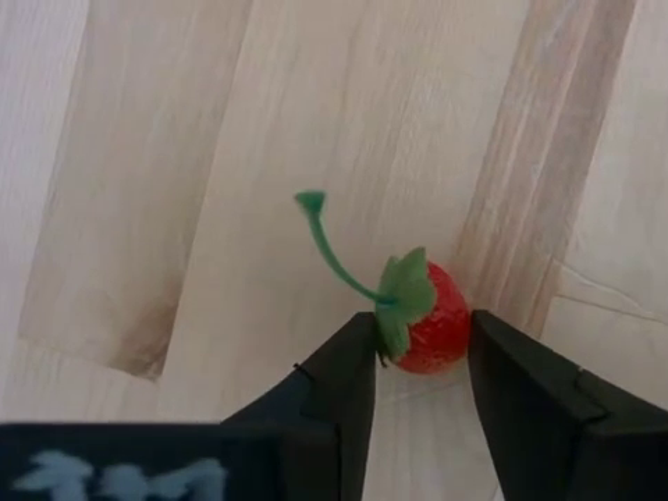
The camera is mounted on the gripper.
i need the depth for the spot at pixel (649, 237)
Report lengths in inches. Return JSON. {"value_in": 3.9}
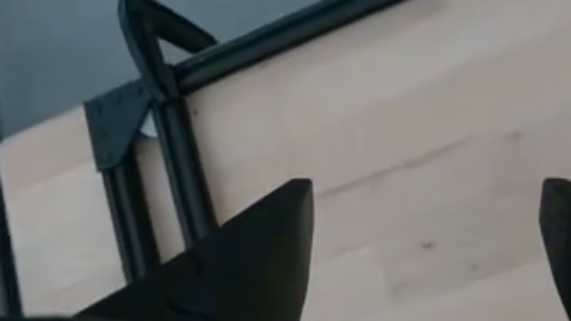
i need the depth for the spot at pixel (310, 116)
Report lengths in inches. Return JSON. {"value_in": 16.6}
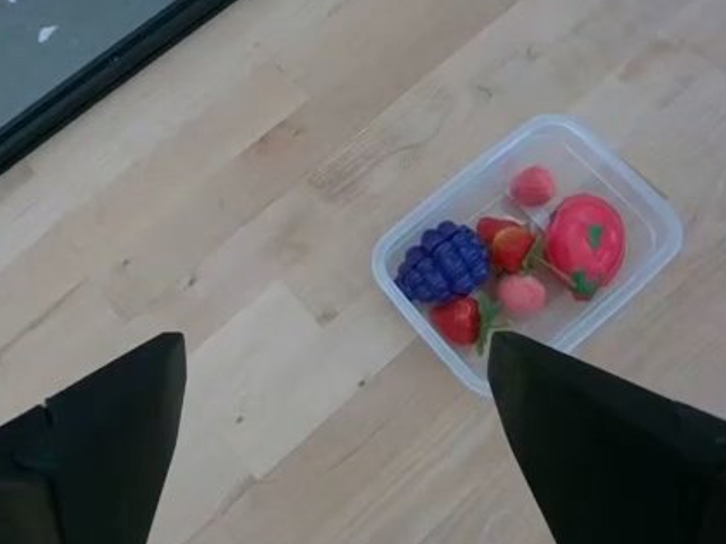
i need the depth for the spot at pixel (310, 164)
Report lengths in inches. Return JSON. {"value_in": 16.5}
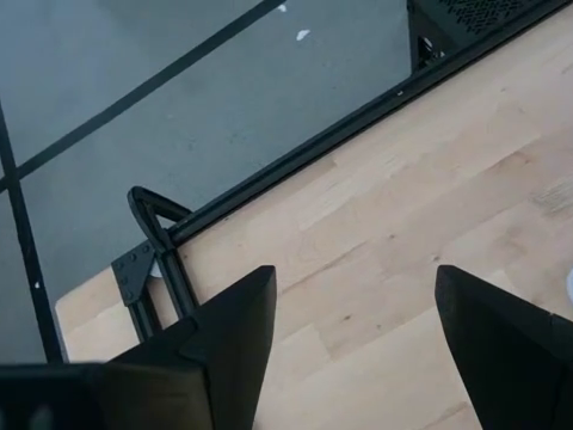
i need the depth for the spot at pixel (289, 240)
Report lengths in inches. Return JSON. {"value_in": 17.6}
